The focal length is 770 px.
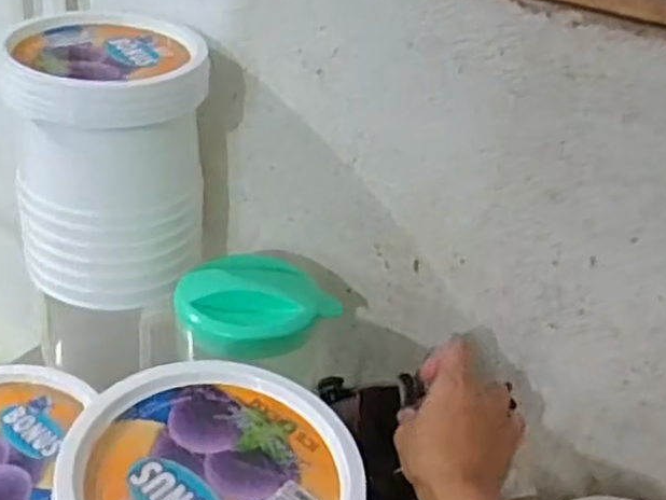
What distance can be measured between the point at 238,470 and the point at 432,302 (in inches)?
12.10

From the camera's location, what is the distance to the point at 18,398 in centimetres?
62.9

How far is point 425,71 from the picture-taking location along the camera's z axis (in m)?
0.606

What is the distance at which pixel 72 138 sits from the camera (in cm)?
63.5

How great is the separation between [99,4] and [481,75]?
0.395 m

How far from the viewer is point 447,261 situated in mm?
675

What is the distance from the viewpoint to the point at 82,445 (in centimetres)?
43.1

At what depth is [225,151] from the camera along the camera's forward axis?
75.8 centimetres

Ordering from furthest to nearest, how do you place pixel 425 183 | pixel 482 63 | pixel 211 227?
pixel 211 227 > pixel 425 183 > pixel 482 63

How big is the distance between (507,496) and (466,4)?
463mm

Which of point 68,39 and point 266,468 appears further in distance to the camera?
point 68,39

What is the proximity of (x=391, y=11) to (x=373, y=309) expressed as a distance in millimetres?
277

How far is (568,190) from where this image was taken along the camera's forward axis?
588 mm

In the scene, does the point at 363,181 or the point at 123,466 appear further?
the point at 363,181

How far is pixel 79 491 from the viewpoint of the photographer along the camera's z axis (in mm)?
405

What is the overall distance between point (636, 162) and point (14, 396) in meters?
0.514

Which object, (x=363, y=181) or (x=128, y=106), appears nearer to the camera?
(x=128, y=106)

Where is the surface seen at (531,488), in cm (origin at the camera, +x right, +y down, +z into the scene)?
(18.9, 22.9, 75.8)

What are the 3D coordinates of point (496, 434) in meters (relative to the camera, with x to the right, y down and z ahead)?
(0.114, 0.131, 0.557)

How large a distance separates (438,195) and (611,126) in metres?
0.147

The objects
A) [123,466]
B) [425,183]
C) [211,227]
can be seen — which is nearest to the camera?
[123,466]

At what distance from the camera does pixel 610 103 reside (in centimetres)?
54.4

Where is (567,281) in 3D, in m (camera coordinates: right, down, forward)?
(0.181, 0.025, 0.623)
